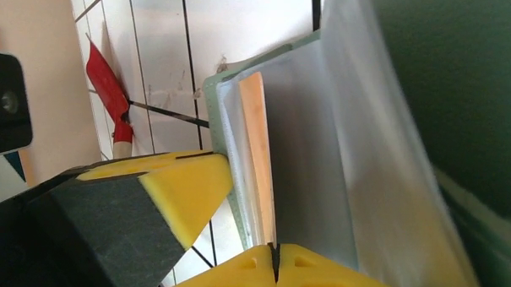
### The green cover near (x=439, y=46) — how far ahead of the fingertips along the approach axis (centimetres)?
0.7 centimetres

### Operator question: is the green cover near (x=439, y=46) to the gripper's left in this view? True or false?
false

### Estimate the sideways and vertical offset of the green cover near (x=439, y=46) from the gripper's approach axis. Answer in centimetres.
3.5 centimetres right / 5.9 centimetres up

